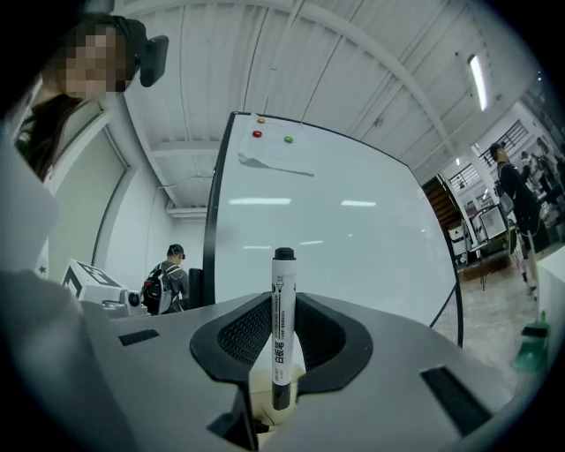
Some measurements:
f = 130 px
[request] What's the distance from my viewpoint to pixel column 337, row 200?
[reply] 310 millimetres
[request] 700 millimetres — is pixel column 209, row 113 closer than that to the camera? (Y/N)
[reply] N
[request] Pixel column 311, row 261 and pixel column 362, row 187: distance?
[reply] 297 millimetres
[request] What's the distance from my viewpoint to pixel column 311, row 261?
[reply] 230 millimetres
